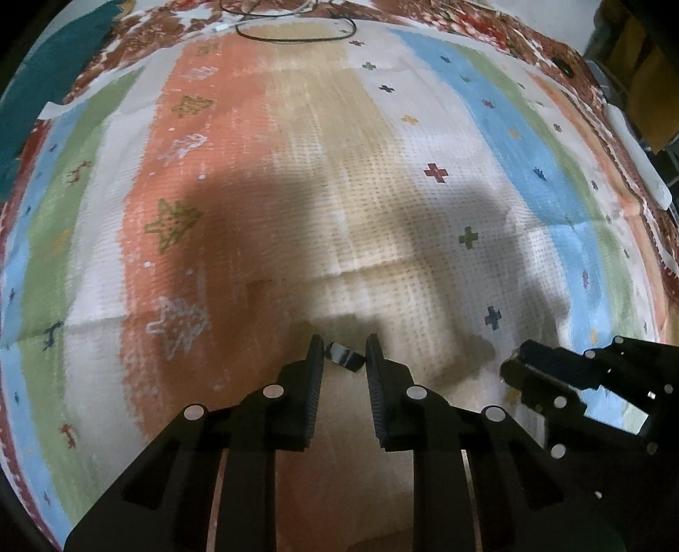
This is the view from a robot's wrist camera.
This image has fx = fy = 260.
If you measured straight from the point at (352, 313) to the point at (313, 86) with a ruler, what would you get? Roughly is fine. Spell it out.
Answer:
twenty-one centimetres
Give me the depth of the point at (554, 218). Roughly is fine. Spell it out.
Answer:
eighteen centimetres
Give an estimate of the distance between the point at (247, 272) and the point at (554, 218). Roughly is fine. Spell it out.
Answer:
twenty-six centimetres
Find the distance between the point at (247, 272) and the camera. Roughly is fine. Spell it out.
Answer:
fourteen centimetres
